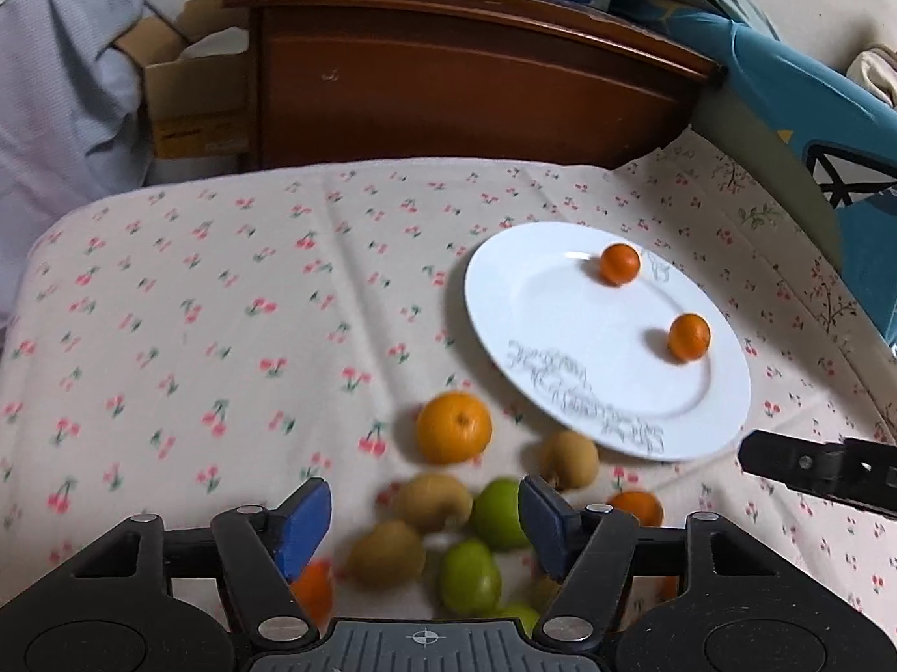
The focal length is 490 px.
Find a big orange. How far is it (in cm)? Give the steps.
Position in the image: (454, 427)
Edge pixels: (414, 435), (491, 419)
Size in the image = sqrt((491 - 414)^2 + (435 - 419)^2) = 79 px
Physical size ≈ 3.5 cm
Distance = focal length * physical size / size in the image = 490 * 3.5 / 79 = 21.7 cm
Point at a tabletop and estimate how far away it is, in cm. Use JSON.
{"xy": [198, 311], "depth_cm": 25.7}
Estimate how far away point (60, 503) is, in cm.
16.9
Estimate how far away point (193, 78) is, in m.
0.426
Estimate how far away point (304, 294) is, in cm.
27.8
